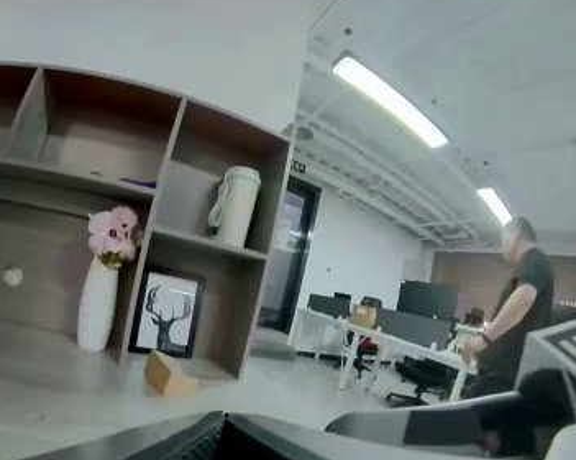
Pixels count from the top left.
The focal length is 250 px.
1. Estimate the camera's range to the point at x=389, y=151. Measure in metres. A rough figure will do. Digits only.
3.15
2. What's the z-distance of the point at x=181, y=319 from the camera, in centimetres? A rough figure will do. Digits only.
51
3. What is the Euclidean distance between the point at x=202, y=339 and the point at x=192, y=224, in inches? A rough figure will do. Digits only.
11
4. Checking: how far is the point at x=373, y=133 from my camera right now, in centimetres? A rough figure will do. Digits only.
291
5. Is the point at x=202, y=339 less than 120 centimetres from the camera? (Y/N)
Y
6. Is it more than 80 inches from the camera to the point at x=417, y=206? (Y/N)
Y
